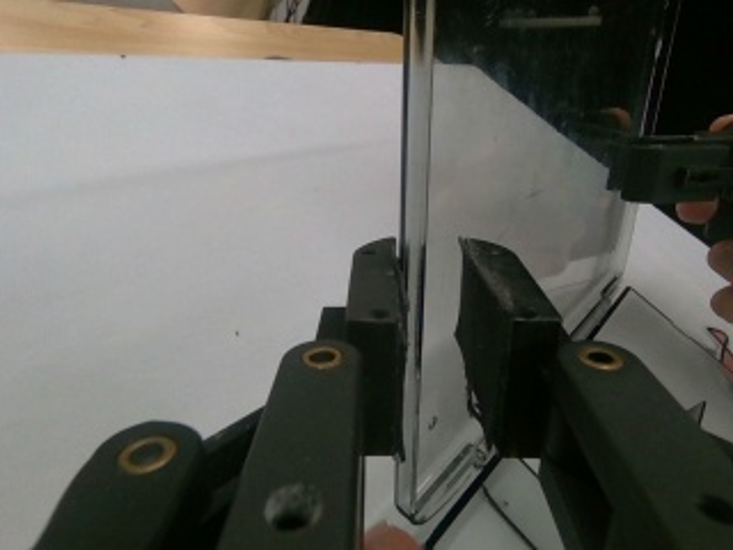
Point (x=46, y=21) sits 30.7 centimeters from the camera.
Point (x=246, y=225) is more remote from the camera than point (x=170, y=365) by 6.1 centimeters.
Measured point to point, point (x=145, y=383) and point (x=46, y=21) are 27.3 centimeters apart.
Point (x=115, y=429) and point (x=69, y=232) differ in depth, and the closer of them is point (x=115, y=429).
